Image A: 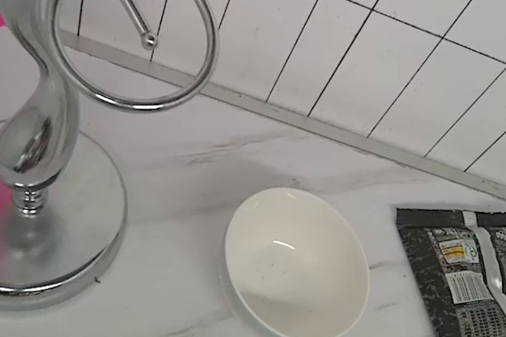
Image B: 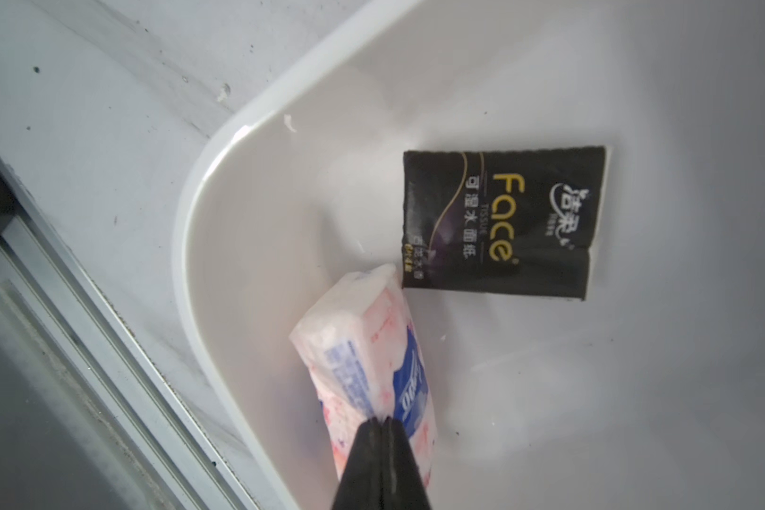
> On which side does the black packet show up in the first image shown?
Right.
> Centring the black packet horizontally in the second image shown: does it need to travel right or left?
Left.
